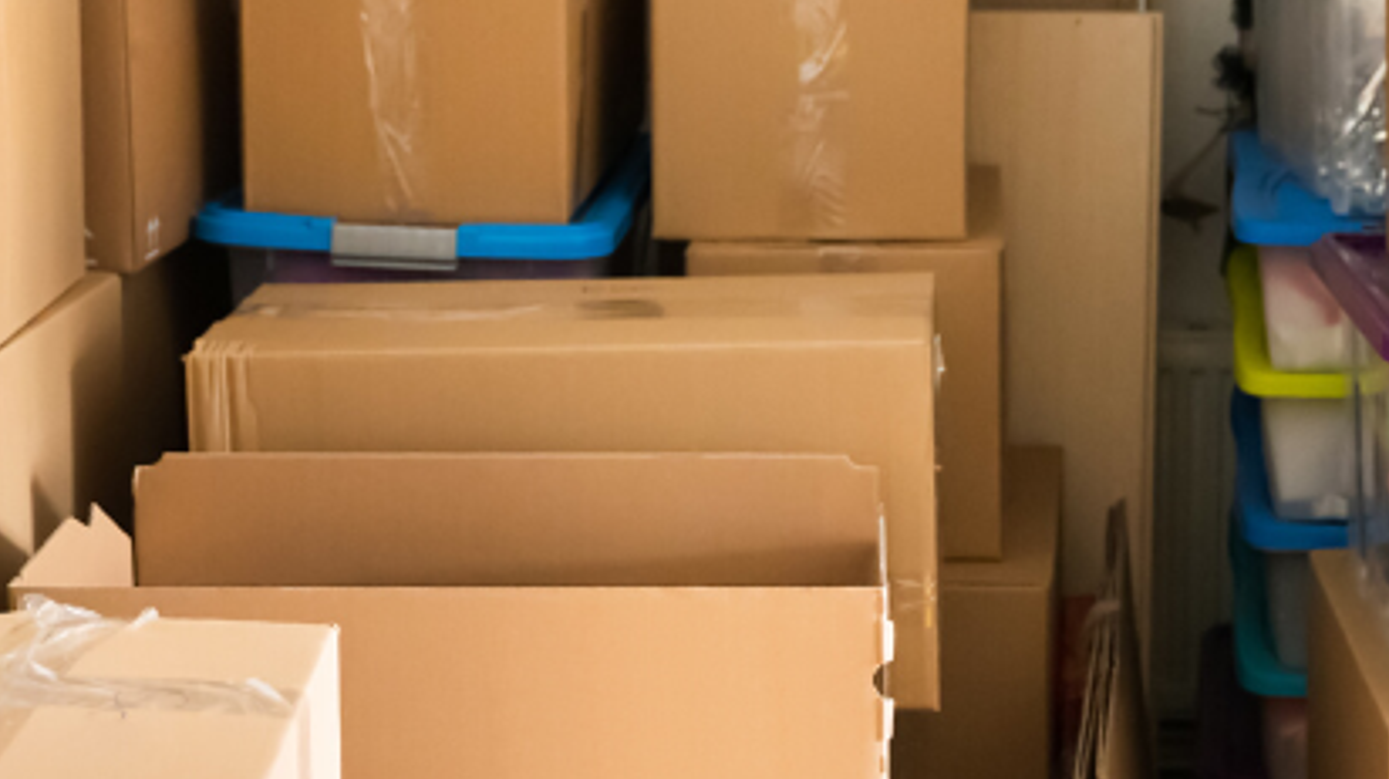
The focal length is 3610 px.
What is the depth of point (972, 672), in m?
3.23
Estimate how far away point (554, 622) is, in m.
2.56
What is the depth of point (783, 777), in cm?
254.2
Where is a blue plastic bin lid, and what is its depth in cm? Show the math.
Position in the image: (470, 241)
Edge pixels: (193, 234), (638, 214)
Size in the image = sqrt((638 - 193)^2 + (234 - 214)^2) = 445 px
True size: about 39.6 cm
Distance from the camera = focal length * true size / size in the image = 3610 * 39.6 / 445 = 321.2 cm
